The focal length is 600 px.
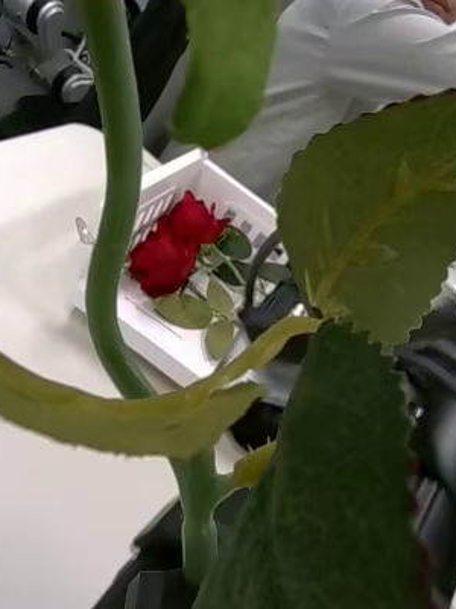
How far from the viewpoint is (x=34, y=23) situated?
1800mm

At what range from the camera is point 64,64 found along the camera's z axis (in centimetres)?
211.2

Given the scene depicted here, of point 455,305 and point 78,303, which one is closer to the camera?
point 455,305

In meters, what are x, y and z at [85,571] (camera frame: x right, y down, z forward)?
(-0.098, 0.183, 0.408)

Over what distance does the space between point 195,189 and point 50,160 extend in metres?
0.201

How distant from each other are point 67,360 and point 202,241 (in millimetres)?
228

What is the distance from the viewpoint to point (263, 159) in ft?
3.070

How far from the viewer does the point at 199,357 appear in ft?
2.067

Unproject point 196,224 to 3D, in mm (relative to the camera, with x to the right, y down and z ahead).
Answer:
(-36, -92, 684)

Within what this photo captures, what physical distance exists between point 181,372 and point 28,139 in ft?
1.371

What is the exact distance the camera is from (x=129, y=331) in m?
0.569

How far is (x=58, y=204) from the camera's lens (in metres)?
0.709

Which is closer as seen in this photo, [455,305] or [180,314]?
[455,305]

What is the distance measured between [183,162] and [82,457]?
36.6cm

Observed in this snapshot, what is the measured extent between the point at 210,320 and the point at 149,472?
21.6 centimetres

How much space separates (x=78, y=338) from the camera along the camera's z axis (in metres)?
0.565

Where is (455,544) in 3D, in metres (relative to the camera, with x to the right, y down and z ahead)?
(0.082, 0.087, 0.219)

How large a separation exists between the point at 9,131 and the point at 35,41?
297 millimetres

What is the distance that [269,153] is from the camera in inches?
36.74

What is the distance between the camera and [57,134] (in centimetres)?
83.1
